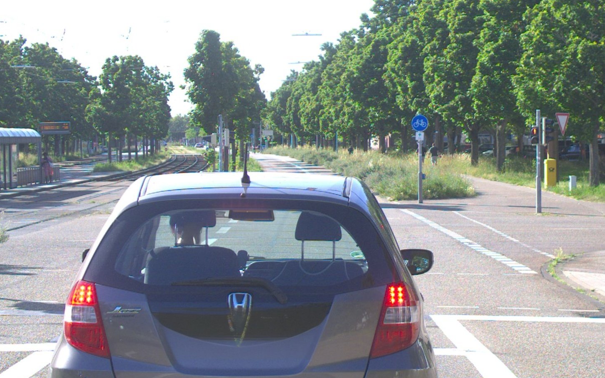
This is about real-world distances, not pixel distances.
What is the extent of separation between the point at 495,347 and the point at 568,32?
4249 cm

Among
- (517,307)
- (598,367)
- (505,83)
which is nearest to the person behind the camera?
(598,367)

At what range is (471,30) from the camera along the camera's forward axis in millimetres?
76378

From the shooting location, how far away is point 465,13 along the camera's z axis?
7770 cm

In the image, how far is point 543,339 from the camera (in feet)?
44.0

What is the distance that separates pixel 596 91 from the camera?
5385 centimetres

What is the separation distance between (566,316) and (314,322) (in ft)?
34.6

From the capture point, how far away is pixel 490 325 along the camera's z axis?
14.6m

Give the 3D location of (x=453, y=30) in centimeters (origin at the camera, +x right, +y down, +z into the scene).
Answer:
(825, -857, 7745)

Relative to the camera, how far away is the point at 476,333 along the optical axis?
13.8 metres

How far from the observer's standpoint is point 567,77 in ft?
179

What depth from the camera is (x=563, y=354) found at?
12.3 m

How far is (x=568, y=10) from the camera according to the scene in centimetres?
5535

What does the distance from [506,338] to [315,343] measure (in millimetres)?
7951

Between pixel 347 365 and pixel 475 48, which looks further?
pixel 475 48

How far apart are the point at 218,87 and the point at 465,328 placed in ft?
141

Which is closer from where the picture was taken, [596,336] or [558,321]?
[596,336]

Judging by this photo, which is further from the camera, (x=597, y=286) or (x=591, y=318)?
(x=597, y=286)

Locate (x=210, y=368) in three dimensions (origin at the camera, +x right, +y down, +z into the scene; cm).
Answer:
(-37, 72, 576)

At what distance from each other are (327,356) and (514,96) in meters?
61.1

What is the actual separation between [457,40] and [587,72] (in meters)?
25.4

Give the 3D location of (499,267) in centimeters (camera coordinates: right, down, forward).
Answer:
(320, 127, 2301)

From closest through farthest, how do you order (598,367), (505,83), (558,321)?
(598,367), (558,321), (505,83)
